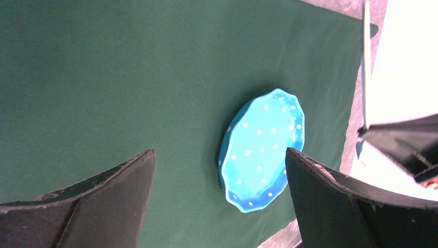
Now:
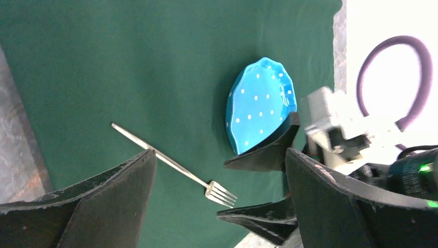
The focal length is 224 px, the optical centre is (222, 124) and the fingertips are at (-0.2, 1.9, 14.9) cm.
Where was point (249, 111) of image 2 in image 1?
[248, 147]
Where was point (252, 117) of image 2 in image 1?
[251, 153]
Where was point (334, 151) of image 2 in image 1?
out of view
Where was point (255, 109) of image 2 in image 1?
[256, 144]
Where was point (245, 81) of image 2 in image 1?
[250, 113]
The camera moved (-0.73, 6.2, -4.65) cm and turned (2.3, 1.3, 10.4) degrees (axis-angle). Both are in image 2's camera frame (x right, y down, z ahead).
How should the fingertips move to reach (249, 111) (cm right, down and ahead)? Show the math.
Same point in image 1: (248, 147)
Lens distortion: small
Corrected for the turn = (248, 147) rotated by (-2.3, -1.3, -10.4) degrees = (248, 151)
Parallax in y = 151 - 111 = 40 px
Pixels from centre = 151 - 124 = 27 px
Depth = (focal length * move down - pixels from centre * move ahead) / parallax = (224 * 6.2 - 27 * (-4.65)) / 40 = (1388.8 - (-125.55)) / 40 = 1514.35 / 40 = 37.9 cm
Right of the camera = (x - centre x) * depth / focal length = (249 - 222) * 37.9 / 224 = 4.6 cm
Down from the camera = (y - centre y) * depth / focal length = (111 - 124) * 37.9 / 224 = -2.2 cm
From the fingertips = (right, down, depth) - fingertips = (4.6, -2.2, 37.9) - (-0.2, 1.9, 14.9) = (4.8, -4.1, 23.0) cm
Would the fingertips close on that exact spot? no
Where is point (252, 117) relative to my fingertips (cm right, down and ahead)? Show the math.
Same point in image 1: (251, 153)
Lens distortion: small
Corrected for the turn = (251, 153) rotated by (-2.3, -1.3, -10.4) degrees = (252, 157)
Parallax in y = 157 - 117 = 40 px
Pixels from centre = 157 - 124 = 33 px
Depth = (focal length * move down - pixels from centre * move ahead) / parallax = (224 * 6.2 - 33 * (-4.65)) / 40 = (1388.8 - (-153.45)) / 40 = 1542.25 / 40 = 38.6 cm
Right of the camera = (x - centre x) * depth / focal length = (252 - 222) * 38.6 / 224 = 5.2 cm
Down from the camera = (y - centre y) * depth / focal length = (117 - 124) * 38.6 / 224 = -1.2 cm
From the fingertips = (right, down, depth) - fingertips = (5.2, -1.2, 38.6) - (-0.2, 1.9, 14.9) = (5.4, -3.1, 23.7) cm
Would the fingertips close on that exact spot? no
